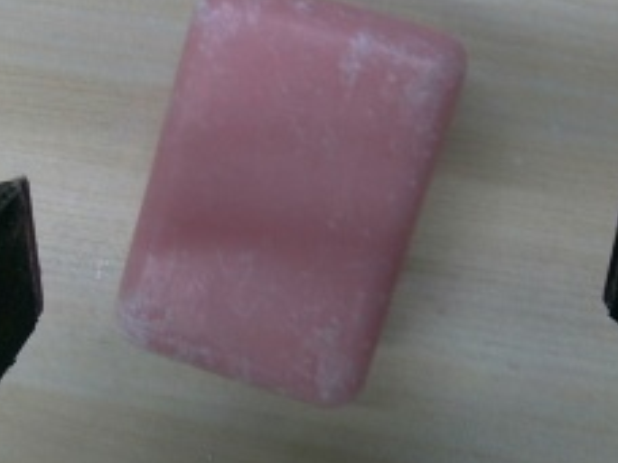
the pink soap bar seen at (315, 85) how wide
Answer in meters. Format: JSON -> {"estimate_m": 0.050}
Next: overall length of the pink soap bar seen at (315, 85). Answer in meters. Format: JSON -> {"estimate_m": 0.074}
